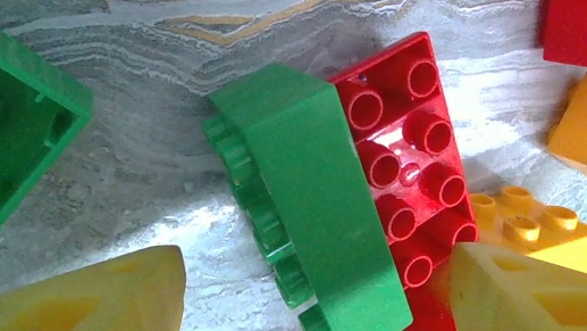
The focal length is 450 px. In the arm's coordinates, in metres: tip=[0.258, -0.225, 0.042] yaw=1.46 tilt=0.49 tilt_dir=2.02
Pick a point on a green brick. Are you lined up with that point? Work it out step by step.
Green brick: at (309, 209)
Spot straight below the gripper: (314, 269)
Offset right in the image ≈ -0.004 m
Offset up in the image ≈ 0.017 m
Image right, in the arm's axes = (cos(yaw), sin(yaw)) = (cos(1.46), sin(1.46)) = (0.111, 0.994)
Image up, in the arm's axes = (-sin(yaw), cos(yaw)) = (-0.994, 0.111)
Move = offset right × image right + offset up × image up = -0.004 × (0.111, 0.994) + 0.017 × (-0.994, 0.111) = (-0.017, -0.002) m
Target = tip + move = (0.258, -0.225) + (-0.017, -0.002) = (0.241, -0.227) m
Distance to move = √((-0.017)² + (-0.002)²) = 0.017 m
Lined up (within 0.02 m)? 0.017 < 0.02, so yes
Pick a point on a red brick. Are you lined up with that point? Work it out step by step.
Red brick: at (412, 154)
Spot straight below the gripper: (314, 269)
Offset right in the image ≈ 0.032 m
Offset up in the image ≈ 0.018 m
Image right, in the arm's axes = (cos(yaw), sin(yaw)) = (cos(1.46), sin(1.46)) = (0.111, 0.994)
Image up, in the arm's axes = (-sin(yaw), cos(yaw)) = (-0.994, 0.111)
Move = offset right × image right + offset up × image up = 0.032 × (0.111, 0.994) + 0.018 × (-0.994, 0.111) = (-0.014, 0.034) m
Target = tip + move = (0.258, -0.225) + (-0.014, 0.034) = (0.244, -0.191) m
Distance to move = √((-0.014)² + 0.034²) = 0.037 m
Lined up (within 0.02 m)? 0.037 ≥ 0.02, so no
